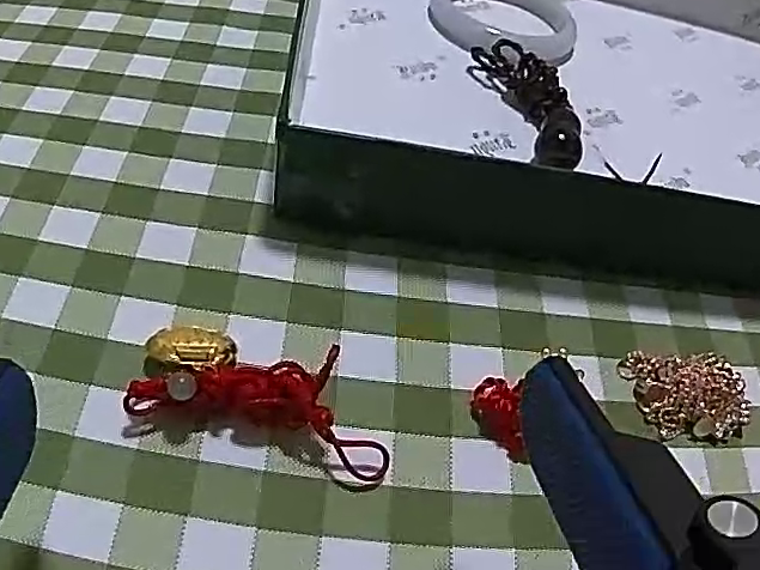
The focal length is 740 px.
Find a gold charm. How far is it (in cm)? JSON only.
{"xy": [176, 347], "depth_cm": 16.8}
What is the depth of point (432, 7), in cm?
31.6
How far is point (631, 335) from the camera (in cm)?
19.3
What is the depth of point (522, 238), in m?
0.207
